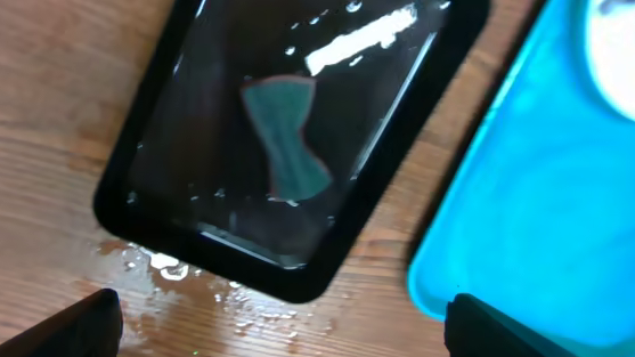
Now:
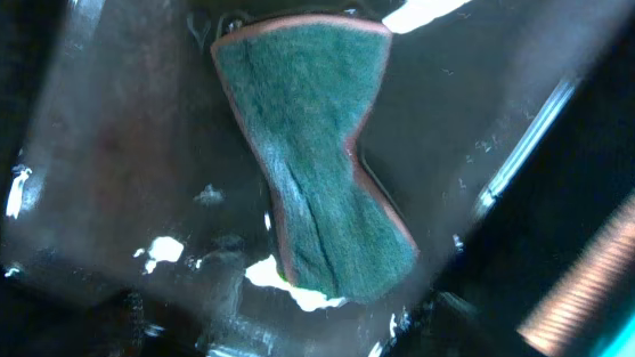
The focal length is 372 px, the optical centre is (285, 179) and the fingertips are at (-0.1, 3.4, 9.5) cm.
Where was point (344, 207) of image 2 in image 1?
[298, 157]
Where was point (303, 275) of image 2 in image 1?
[279, 191]
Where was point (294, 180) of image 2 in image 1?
[277, 146]
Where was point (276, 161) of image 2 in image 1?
[268, 138]
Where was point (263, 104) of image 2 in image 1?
[263, 114]
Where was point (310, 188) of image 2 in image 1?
[284, 149]
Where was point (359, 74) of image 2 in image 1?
[301, 100]
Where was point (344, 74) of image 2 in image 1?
[295, 101]
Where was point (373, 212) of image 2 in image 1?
[310, 160]
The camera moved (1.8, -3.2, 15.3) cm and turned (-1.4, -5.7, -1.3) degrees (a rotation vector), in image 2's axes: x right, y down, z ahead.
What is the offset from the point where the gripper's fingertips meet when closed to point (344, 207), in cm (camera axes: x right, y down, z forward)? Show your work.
Match in image 1: (298, 157)
Lens distortion: small
Corrected for the turn = (298, 157) rotated by (1.4, 5.7, 1.3) degrees = (336, 148)
Disparity in y = 148 - 207 = -59 px
Pixels from centre = 148 - 179 = -31 px
Depth = (focal length × move down - pixels from centre × move ahead) / disparity = (372 × (-3.2) - (-31) × 15.3) / (-59) = (-1190.4 - (-474.3)) / (-59) = -716.1 / (-59) = 12.1 cm
Right of the camera = (x - centre x) × depth / focal length = (344 - 285) × 12.1 / 372 = 1.9 cm
Down from the camera = (y - centre y) × depth / focal length = (207 - 179) × 12.1 / 372 = 0.9 cm
From the fingertips = (right, down, depth) - fingertips = (1.9, 0.9, 12.1) - (-0.1, 3.4, 9.5) = (2.0, -2.5, 2.6) cm
Between the fingers? no
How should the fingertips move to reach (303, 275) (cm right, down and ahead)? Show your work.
Match in image 1: (279, 191)
Lens distortion: small
Corrected for the turn = (279, 191) rotated by (1.4, 5.7, 1.3) degrees = (316, 182)
Disparity in y = 182 - 275 = -93 px
Pixels from centre = 182 - 179 = 3 px
Depth = (focal length × move down - pixels from centre × move ahead) / disparity = (372 × (-3.2) - 3 × 15.3) / (-93) = (-1190.4 - 45.9) / (-93) = -1236.3 / (-93) = 13.3 cm
Right of the camera = (x - centre x) × depth / focal length = (303 - 285) × 13.3 / 372 = 0.6 cm
Down from the camera = (y - centre y) × depth / focal length = (275 - 179) × 13.3 / 372 = 3.4 cm
From the fingertips = (right, down, depth) - fingertips = (0.6, 3.4, 13.3) - (-0.1, 3.4, 9.5) = (0.7, 0.0, 3.8) cm
Between the fingers? no
